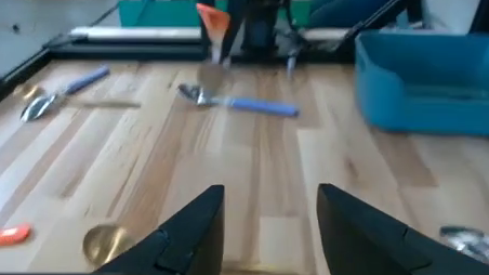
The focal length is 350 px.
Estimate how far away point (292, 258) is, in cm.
27.6
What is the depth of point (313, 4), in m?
1.723
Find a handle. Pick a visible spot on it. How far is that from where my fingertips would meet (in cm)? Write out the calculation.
Where the fingertips would meet: at (275, 201), depth ≈ 11.0 cm
Handle: at (243, 104), depth ≈ 47.1 cm
Ahead = object depth − fingertip depth = 47.1 − 11.0 = 36.1 cm
Right of the fingertips ≈ -0.8 cm
Down from the fingertips ≈ -6.7 cm
Total distance = √(ahead² + right² + down²) = √(36.1² + (-0.8)² + (-6.7)²) = 36.7 cm
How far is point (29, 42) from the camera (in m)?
3.175
